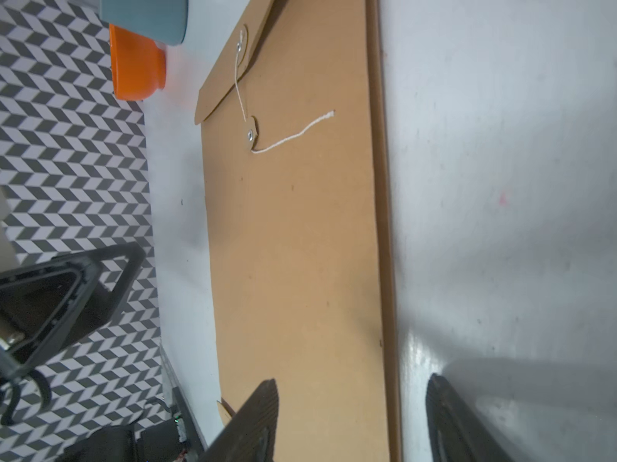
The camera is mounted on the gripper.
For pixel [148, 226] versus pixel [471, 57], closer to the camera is pixel [471, 57].
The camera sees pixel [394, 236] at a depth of 98 millimetres.
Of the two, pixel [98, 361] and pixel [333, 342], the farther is pixel [98, 361].
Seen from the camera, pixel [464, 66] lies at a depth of 76 millimetres.
